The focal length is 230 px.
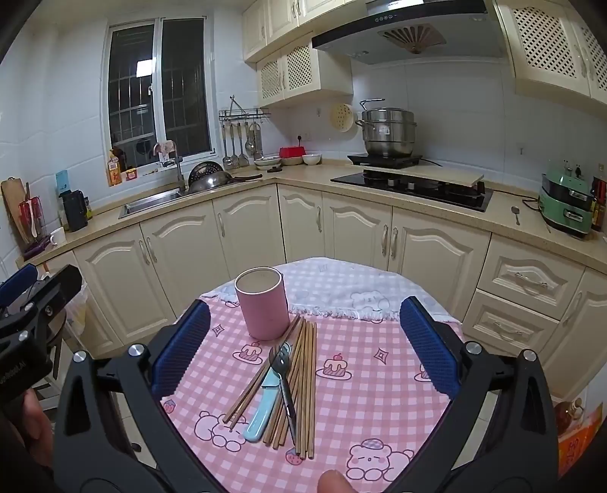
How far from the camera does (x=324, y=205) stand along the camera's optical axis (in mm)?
1189

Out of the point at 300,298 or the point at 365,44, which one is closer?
the point at 300,298

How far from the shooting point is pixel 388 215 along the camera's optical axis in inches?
35.71

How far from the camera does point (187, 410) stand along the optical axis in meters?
0.24

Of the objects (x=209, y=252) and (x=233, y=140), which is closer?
(x=209, y=252)

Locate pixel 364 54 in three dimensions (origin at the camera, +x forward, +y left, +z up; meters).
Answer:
(1.051, -0.347, 1.059)

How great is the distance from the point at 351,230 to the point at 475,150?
2.710 feet

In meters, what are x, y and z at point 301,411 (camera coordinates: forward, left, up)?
(0.250, 0.006, -0.241)

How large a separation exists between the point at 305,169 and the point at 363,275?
1.23 meters

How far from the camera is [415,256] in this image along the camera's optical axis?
2.815 feet

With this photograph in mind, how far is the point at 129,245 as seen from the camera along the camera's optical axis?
0.95 m

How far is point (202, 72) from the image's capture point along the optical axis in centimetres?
143.9

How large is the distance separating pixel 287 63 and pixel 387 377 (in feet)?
5.91

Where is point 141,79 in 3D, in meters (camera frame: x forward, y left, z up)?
(1.144, 1.243, 1.165)

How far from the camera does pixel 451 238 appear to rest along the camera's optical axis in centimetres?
71.4

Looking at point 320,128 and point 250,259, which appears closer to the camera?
point 250,259

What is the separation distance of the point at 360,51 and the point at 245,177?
1.05m

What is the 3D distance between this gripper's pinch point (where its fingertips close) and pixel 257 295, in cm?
23.7

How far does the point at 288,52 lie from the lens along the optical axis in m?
1.30

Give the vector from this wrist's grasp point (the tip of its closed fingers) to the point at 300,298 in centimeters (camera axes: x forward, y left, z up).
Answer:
(36.2, 1.2, -10.3)

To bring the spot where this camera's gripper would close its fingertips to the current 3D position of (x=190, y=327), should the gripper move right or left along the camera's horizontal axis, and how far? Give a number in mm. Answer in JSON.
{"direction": "left", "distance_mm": 48}

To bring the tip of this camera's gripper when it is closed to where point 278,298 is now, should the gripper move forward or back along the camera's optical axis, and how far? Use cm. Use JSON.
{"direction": "forward", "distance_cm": 24.2}

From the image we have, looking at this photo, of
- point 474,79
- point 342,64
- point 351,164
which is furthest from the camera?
point 351,164

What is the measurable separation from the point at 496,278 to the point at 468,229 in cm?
21.2

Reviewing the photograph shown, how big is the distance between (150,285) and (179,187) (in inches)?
28.46

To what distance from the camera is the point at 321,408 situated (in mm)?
257

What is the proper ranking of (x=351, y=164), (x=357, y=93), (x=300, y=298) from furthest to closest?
1. (x=351, y=164)
2. (x=357, y=93)
3. (x=300, y=298)
